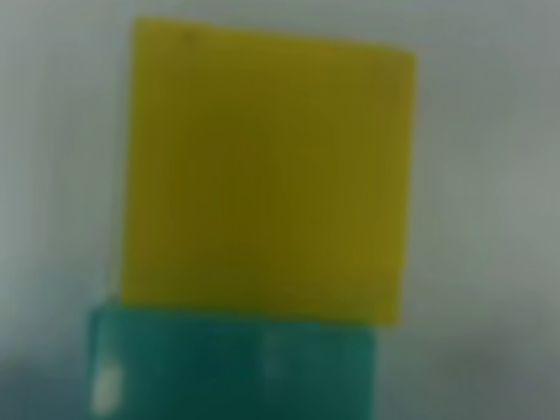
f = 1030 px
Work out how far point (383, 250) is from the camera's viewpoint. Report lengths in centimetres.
14.2
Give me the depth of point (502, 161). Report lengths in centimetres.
18.1
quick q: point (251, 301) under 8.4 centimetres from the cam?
Nope
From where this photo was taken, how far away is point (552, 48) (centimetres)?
18.1
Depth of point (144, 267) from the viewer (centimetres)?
13.7
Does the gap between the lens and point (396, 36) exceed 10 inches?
Nope
